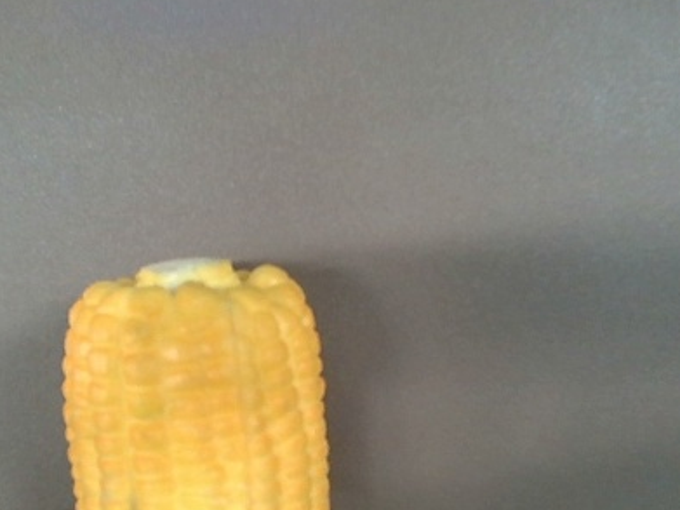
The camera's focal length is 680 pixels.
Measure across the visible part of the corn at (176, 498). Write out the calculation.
Actual size ≈ 4.9 cm
Edges: (75, 501), (327, 494)
Apparent size = √((327 − 75)² + (501 − 494)²) = 252 px
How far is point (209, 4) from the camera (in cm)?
14.9
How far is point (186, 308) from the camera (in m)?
0.119
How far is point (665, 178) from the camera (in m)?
0.151
